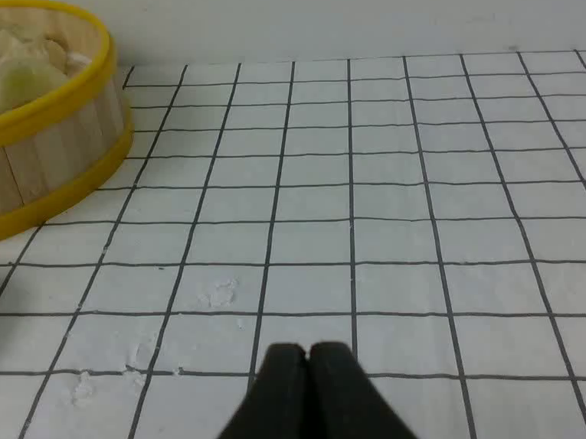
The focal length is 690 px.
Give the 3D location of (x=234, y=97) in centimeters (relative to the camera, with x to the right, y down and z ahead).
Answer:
(-4.7, -9.8, 55.7)

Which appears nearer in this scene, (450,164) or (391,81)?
(450,164)

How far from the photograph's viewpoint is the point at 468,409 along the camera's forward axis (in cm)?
29.0

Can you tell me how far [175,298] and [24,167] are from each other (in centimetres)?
12.6

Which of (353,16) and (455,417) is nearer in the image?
(455,417)

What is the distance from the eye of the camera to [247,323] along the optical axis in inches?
13.41

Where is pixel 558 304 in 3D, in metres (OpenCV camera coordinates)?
(0.128, 0.041, 0.338)

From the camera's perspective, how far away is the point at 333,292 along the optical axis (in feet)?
1.162

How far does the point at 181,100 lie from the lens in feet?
1.837

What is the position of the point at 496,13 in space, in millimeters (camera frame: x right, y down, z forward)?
(168, -170, 575)

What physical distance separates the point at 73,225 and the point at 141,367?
0.441ft

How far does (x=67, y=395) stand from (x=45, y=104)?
17.6cm

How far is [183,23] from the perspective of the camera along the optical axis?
0.594 meters

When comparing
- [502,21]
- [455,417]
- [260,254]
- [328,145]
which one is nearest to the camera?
[455,417]

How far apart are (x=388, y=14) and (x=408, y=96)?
0.087m

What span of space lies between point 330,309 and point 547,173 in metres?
0.182

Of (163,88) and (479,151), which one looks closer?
(479,151)

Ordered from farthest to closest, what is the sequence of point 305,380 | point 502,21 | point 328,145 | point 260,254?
point 502,21 → point 328,145 → point 260,254 → point 305,380

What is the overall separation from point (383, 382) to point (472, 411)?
3.9cm

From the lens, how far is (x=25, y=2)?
0.549 metres

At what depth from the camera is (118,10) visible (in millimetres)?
589

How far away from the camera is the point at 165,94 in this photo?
57.1cm

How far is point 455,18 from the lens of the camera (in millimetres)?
580
